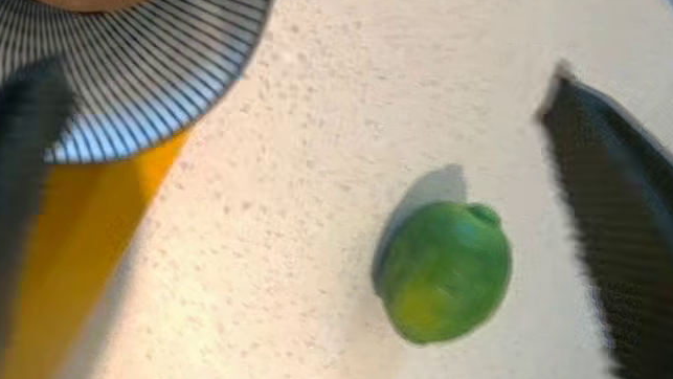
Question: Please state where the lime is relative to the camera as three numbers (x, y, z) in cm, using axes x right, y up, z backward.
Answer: [10.4, -7.7, -34.7]

